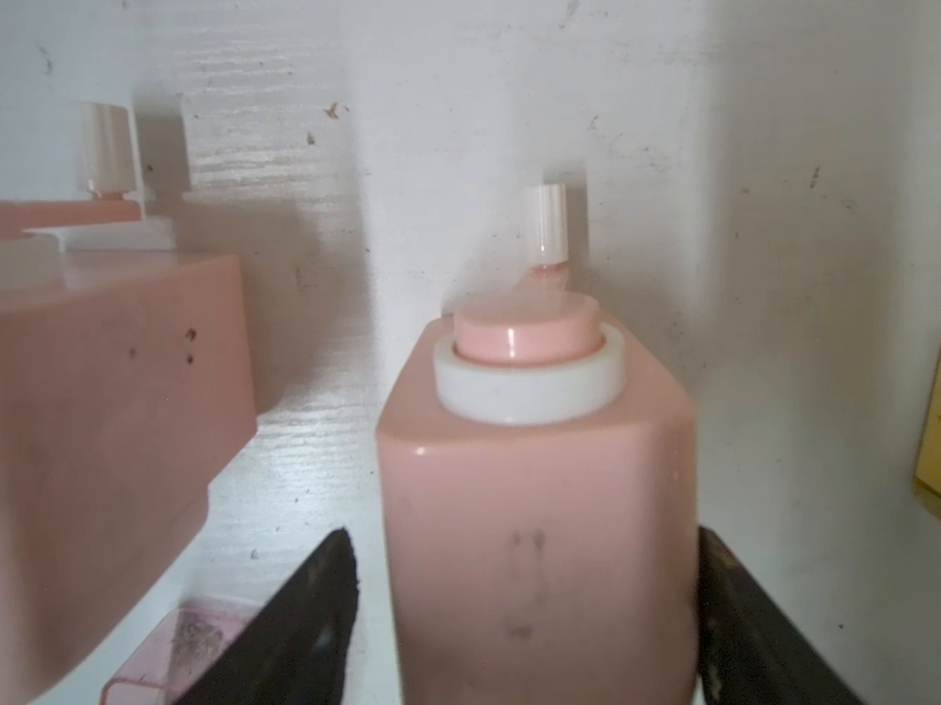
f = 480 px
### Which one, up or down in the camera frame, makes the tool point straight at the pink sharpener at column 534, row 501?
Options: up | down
up

